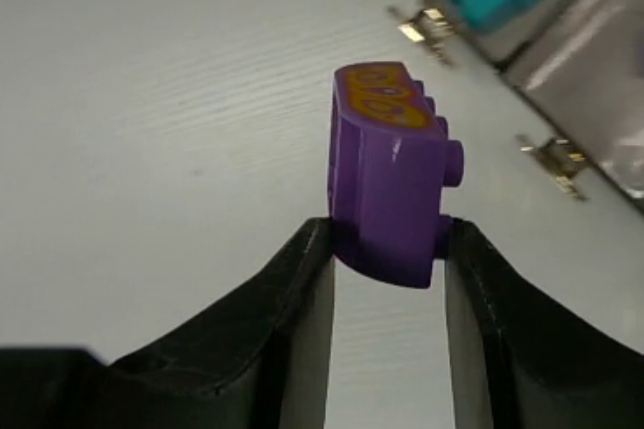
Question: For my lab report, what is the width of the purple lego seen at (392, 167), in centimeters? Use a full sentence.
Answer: To grasp the purple lego seen at (392, 167), the gripper must open about 2.7 centimeters.

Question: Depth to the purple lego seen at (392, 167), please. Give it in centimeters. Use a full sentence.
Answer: The depth of the purple lego seen at (392, 167) is 13.2 centimeters.

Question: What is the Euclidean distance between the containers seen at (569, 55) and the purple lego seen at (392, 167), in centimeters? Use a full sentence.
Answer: The distance separating the containers seen at (569, 55) and the purple lego seen at (392, 167) is roughly 20.6 centimeters.

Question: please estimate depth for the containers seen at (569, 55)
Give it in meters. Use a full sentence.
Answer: The containers seen at (569, 55) lies at roughly 0.316 meters from the camera.

